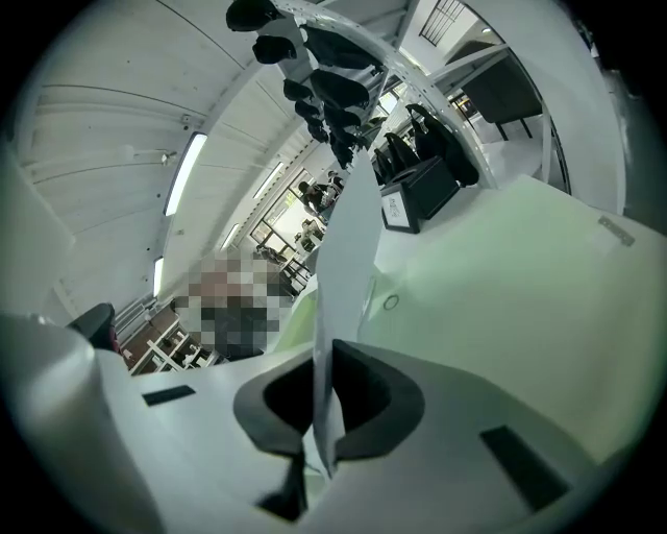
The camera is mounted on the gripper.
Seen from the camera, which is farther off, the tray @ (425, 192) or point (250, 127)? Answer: Point (250, 127) is the farther one.
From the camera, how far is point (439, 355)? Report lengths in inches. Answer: It's roughly 4.8 in from the lens.
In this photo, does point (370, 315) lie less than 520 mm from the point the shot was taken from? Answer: Yes
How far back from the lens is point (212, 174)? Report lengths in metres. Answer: Somewhere near 2.154 m.
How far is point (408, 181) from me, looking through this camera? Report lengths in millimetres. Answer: I'd say 288 mm.
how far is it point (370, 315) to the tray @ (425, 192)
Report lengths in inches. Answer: Straight line: 11.1 in.
